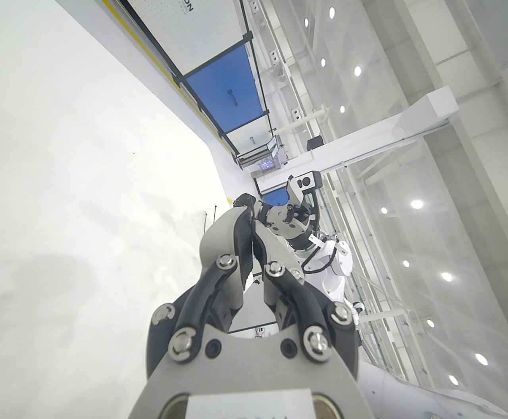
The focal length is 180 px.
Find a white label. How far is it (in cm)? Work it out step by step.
Pixel: (278, 403)
Opposite edges: (187, 403), (312, 403)
Span in pixels = 312 - 187 = 125 px
Real span ≈ 3.4 cm
Depth = focal length · real span / span in pixels = 180 · 3.4 / 125 = 4.9 cm
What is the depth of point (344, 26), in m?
3.084
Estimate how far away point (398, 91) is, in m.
2.654
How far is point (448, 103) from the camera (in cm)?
200.6
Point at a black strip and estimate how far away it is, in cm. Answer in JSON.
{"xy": [265, 112], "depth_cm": 271.6}
